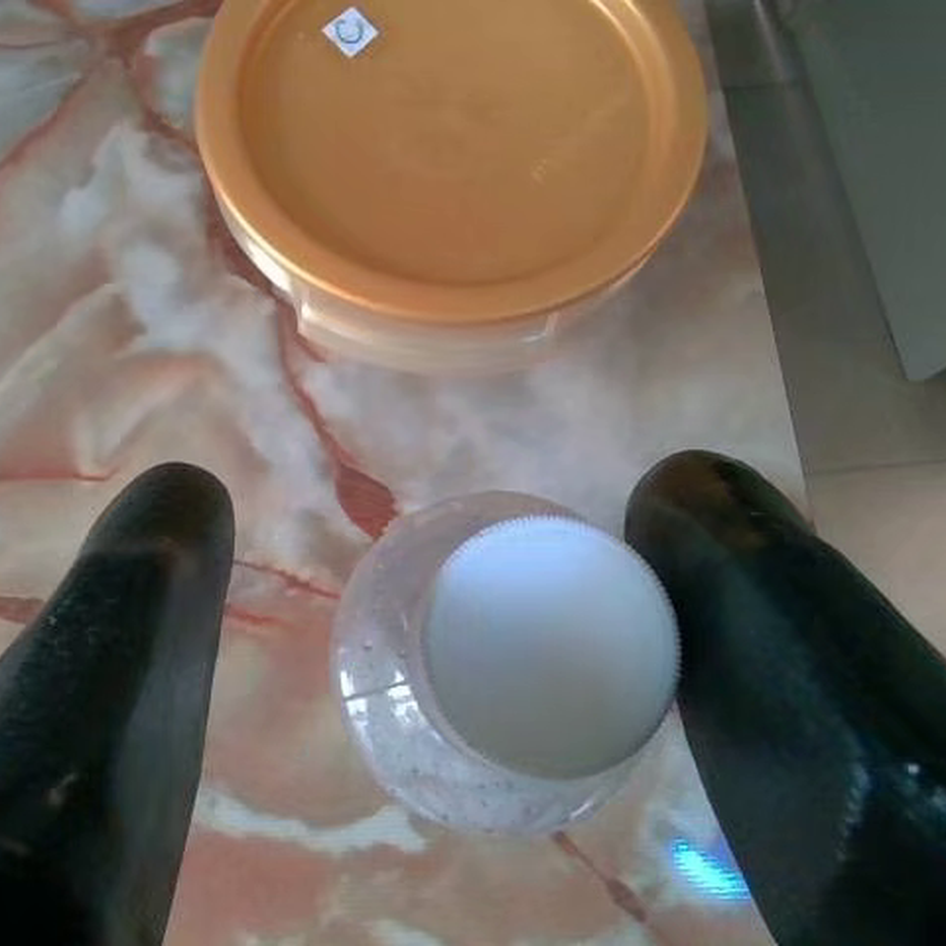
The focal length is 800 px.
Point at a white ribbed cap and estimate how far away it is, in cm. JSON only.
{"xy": [550, 621], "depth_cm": 8.2}
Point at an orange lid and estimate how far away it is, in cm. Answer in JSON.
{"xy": [444, 162], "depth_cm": 20.4}
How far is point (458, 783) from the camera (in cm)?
9.7
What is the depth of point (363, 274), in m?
0.184
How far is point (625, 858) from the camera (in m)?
0.204
